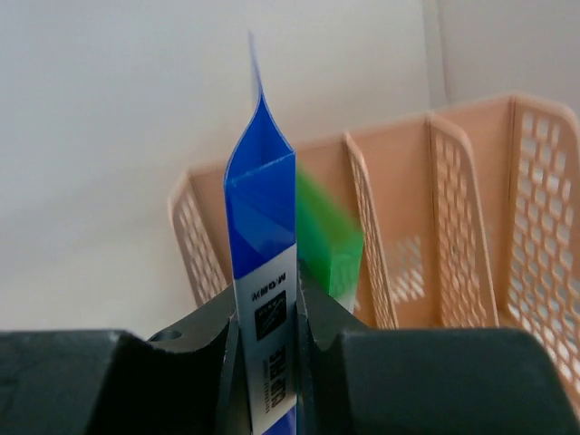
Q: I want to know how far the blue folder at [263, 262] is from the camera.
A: 85 mm
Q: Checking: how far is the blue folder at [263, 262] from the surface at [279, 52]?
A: 389 mm
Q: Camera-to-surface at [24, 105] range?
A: 335 mm
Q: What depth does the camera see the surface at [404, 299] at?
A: 426 mm
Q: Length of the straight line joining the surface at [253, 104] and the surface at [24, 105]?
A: 228 mm
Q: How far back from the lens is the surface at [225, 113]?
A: 414 mm
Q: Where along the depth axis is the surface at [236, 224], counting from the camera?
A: 76 mm
